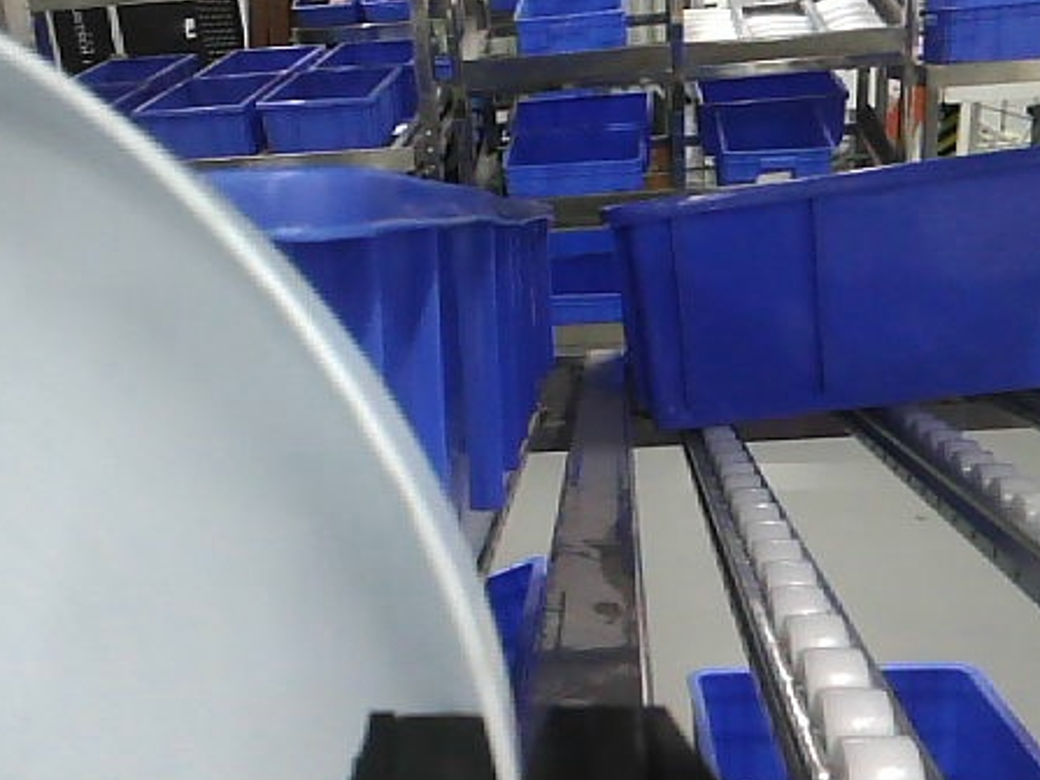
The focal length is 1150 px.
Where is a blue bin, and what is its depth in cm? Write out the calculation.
Pixel: (1038, 266)
Endpoints: (929, 161), (959, 394)
Apparent span = sqrt((959 - 929)^2 + (394 - 161)^2) = 235 px
Physical span: about 17.1 cm
Depth = focal length * physical span / apparent span = 1150 * 17.1 / 235 = 83.7 cm
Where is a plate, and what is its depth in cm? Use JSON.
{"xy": [115, 548], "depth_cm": 13.7}
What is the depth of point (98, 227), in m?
0.12
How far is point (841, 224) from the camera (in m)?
0.82
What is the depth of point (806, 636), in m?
0.44
